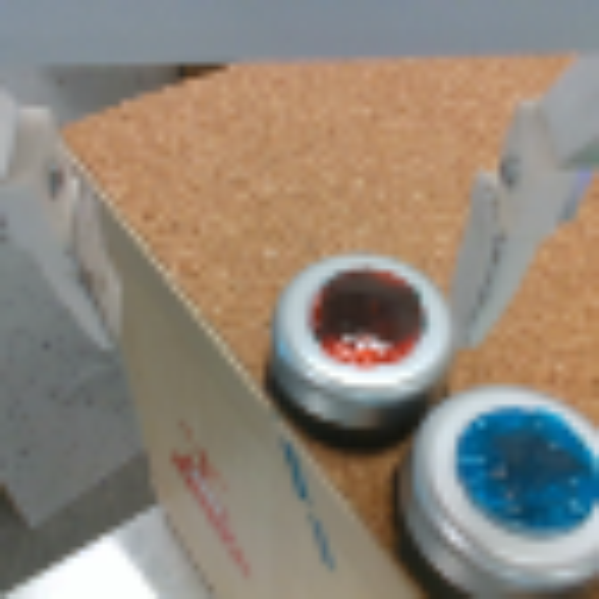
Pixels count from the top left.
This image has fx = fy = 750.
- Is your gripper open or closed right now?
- It's open
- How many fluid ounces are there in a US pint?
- There are 16 US fluid ounces in a US pint.
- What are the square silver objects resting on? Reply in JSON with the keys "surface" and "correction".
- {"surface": "a speckled brown, cork-like surface", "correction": "The silver objects are round, not square."}
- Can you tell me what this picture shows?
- Two round silver objects, one with a red top centre and one with a blue one, sit on a speckled brown surface near a pale panel with red and blue markings, with gripper fingers at either side.
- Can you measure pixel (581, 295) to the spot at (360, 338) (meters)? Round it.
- Around 0.12 metres.
